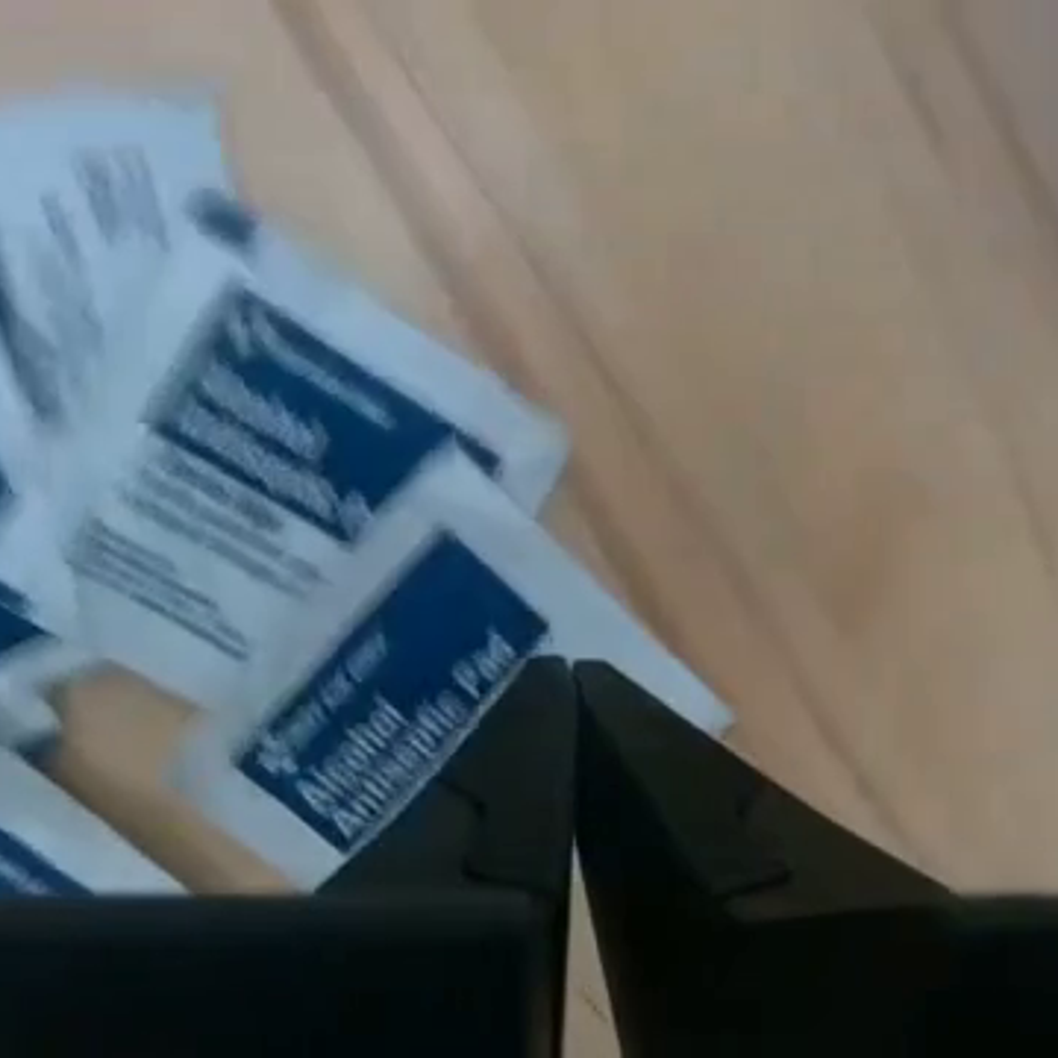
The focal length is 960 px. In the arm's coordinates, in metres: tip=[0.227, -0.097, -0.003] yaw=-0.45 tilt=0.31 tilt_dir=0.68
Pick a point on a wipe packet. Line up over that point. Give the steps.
Wipe packet: pixel (286, 407)
Where the gripper would land: (558, 682)
Gap right in the picture ≈ -0.032 m
Gap up in the picture ≈ 0.032 m
Picture right, in the arm's axes = (cos(yaw), sin(yaw)) = (cos(-0.45), sin(-0.45)) = (0.900, -0.435)
Picture up, in the arm's axes = (-sin(yaw), cos(yaw)) = (0.435, 0.900)
Move = gap right * picture right + gap up * picture up = -0.032 * (0.900, -0.435) + 0.032 * (0.435, 0.900) = (-0.015, 0.043) m
Goal = tip + move = (0.227, -0.097) + (-0.015, 0.043) = (0.212, -0.054) m
Distance to move = sqrt((-0.015)^2 + 0.043^2) = 0.046 m
Already lined up (within 0.02 m)? 0.046 >= 0.02, so no
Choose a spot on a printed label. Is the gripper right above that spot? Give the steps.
Printed label: pixel (371, 724)
Where the gripper would land: (558, 682)
Gap right in the picture ≈ -0.022 m
Gap up in the picture ≈ -0.004 m
Picture right, in the arm's axes = (cos(yaw), sin(yaw)) = (cos(-0.45), sin(-0.45)) = (0.900, -0.435)
Picture up, in the arm's axes = (-sin(yaw), cos(yaw)) = (0.435, 0.900)
Move = gap right * picture right + gap up * picture up = -0.022 * (0.900, -0.435) + (-0.004) * (0.435, 0.900) = (-0.022, 0.006) m
Goal = tip + move = (0.227, -0.097) + (-0.022, 0.006) = (0.205, -0.091) m
Distance to move = sqrt((-0.022)^2 + 0.006^2) = 0.023 m
Lined up (within 0.02 m)? 0.023 >= 0.02, so no
